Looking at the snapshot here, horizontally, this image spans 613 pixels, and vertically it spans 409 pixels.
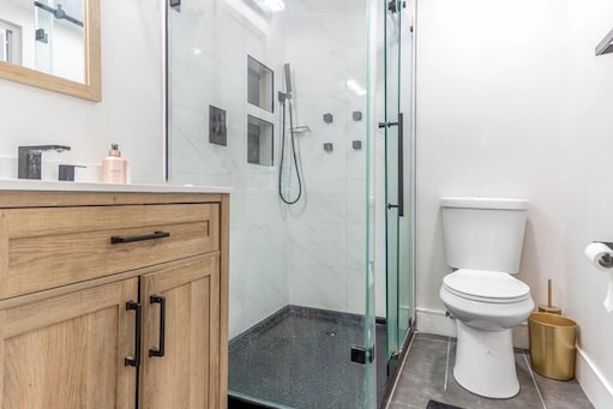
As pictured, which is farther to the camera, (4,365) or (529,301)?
(529,301)

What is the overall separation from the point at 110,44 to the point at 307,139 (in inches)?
44.5

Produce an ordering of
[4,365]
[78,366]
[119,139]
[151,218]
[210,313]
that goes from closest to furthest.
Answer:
[4,365], [78,366], [151,218], [210,313], [119,139]

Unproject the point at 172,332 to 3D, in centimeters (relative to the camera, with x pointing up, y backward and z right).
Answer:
(-32, -93, -34)

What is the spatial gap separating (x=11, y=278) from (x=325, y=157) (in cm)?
166

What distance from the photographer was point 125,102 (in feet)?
4.47

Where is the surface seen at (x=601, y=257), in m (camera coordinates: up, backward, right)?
(-0.19, -1.38, 1.08)

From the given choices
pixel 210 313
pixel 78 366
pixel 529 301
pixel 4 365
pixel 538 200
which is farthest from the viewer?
pixel 538 200

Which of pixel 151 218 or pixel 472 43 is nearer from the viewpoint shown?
pixel 151 218

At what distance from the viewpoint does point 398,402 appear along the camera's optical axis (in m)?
1.63

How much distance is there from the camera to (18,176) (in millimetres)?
993

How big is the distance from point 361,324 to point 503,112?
1568 millimetres

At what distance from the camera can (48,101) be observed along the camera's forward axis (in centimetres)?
108

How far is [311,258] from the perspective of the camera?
2.25 meters

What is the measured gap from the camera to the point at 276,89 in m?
2.19

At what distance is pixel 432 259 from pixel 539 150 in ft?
2.94

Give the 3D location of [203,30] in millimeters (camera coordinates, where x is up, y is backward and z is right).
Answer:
(857, -1770, -508)

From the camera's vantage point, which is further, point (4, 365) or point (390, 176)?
point (390, 176)

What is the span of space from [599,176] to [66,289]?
6.56 ft

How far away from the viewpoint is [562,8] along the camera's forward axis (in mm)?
2136

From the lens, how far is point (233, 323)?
73.9 inches

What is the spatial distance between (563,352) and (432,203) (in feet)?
3.26

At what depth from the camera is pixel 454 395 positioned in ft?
5.59
